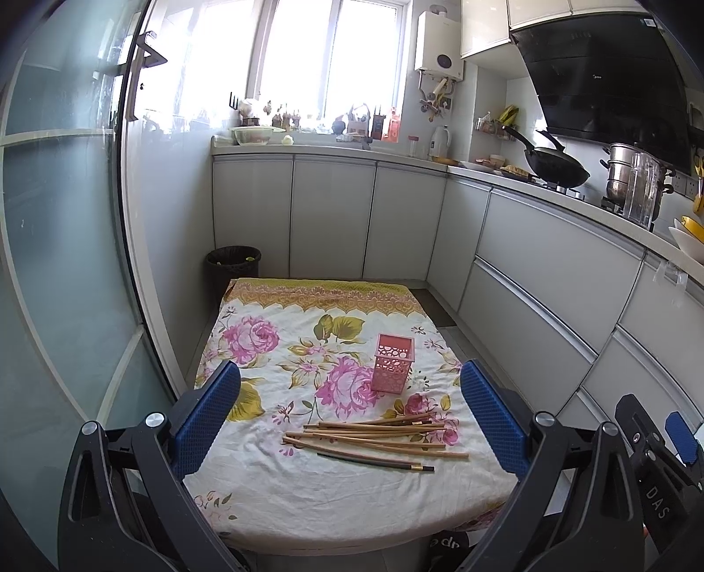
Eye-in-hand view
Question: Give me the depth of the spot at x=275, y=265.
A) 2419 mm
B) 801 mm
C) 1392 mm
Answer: C)

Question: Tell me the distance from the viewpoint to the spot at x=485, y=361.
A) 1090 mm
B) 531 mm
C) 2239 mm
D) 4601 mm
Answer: A)

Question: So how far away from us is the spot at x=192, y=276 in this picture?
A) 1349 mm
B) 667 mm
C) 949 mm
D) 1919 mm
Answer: C)

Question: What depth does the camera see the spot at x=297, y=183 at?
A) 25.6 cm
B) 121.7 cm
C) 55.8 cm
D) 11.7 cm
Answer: B)

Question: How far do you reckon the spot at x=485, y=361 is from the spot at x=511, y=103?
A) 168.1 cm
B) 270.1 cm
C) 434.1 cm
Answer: A)

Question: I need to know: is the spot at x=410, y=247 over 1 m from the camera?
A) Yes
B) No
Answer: A)

